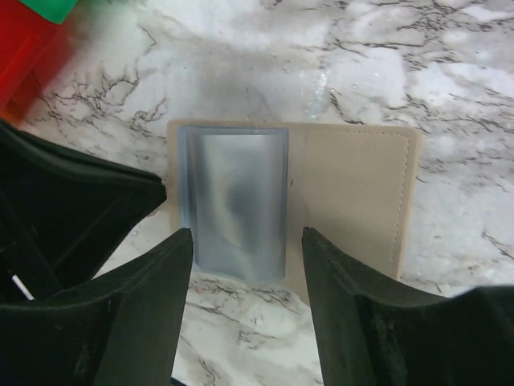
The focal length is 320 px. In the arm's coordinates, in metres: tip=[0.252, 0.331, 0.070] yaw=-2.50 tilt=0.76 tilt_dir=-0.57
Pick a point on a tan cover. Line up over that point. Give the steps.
Tan cover: pixel (352, 173)
Spot straight below the gripper: (271, 215)
Error right in the picture: about 0.046 m
Error up in the picture: about 0.027 m
Picture right, in the arm's axes = (cos(yaw), sin(yaw)) = (cos(-2.50), sin(-2.50)) = (-0.801, -0.598)
Picture up, in the arm's axes = (-sin(yaw), cos(yaw)) = (0.598, -0.801)
Move = error right * picture right + error up * picture up = 0.046 * (-0.801, -0.598) + 0.027 * (0.598, -0.801) = (-0.021, -0.049) m
New position = tip + move = (0.252, 0.331) + (-0.021, -0.049) = (0.231, 0.282) m
Length of the move = sqrt((-0.021)^2 + (-0.049)^2) = 0.053 m
Lined up before moving (within 0.02 m)? 0.053 >= 0.02, so no
